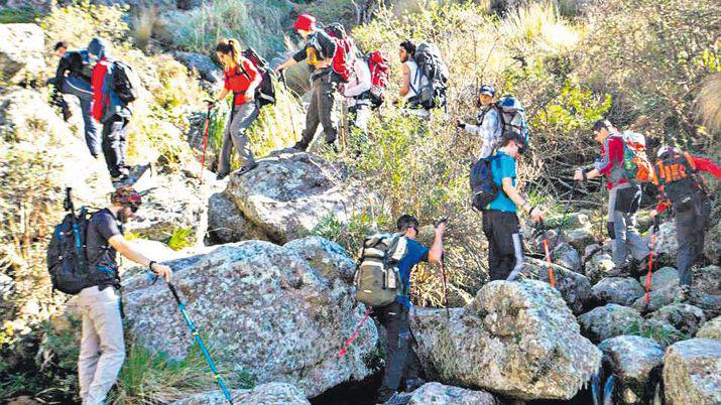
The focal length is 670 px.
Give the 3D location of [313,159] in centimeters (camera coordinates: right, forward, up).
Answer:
(-65, 907, 58)

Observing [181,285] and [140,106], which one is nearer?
[181,285]

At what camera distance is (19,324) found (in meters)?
5.67

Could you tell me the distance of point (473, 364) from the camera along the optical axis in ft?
18.9

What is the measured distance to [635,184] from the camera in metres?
7.80

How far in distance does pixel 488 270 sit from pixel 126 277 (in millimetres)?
3704

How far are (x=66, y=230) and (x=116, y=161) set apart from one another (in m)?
3.65

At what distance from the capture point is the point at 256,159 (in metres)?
9.10

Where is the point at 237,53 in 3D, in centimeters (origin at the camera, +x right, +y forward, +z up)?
(-154, 836, 187)

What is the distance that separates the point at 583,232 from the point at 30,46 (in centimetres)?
814

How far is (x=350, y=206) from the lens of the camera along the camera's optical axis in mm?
8234

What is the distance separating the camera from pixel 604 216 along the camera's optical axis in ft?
34.2

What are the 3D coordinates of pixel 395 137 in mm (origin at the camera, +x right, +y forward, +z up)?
(391, 7371, 720)

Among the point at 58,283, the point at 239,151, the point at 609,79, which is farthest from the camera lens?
the point at 609,79

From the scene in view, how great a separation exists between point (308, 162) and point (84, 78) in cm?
304

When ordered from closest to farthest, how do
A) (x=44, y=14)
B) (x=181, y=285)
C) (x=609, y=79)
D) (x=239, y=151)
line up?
(x=181, y=285) < (x=239, y=151) < (x=609, y=79) < (x=44, y=14)

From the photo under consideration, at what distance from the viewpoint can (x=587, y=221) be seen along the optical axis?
10203mm

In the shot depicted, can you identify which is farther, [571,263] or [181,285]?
[571,263]

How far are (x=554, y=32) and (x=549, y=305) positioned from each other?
8923 mm

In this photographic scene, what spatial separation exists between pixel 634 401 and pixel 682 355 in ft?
2.22

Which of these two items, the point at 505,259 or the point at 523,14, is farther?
the point at 523,14

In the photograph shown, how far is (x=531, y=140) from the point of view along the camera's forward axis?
10.7 meters

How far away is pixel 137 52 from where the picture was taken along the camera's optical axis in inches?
446
